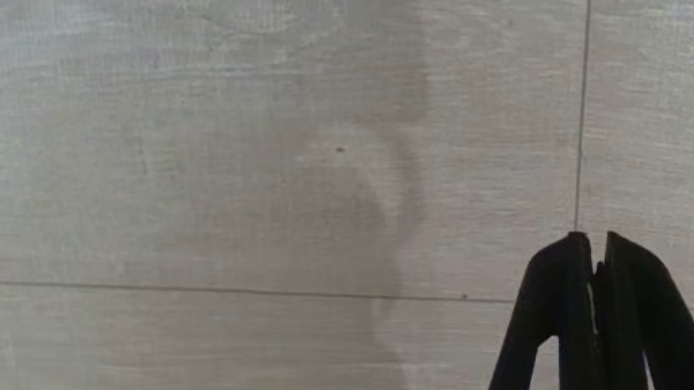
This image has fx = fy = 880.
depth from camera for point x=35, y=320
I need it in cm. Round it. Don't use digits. Fifty-one centimetres
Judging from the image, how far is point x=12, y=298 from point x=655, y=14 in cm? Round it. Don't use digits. Thirty-six centimetres
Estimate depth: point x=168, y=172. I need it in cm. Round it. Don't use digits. Forty-seven centimetres
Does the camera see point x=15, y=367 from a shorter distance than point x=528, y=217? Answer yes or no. No
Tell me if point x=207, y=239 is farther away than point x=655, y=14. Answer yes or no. Yes
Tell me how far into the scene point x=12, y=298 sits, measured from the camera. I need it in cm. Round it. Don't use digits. Fifty-one centimetres
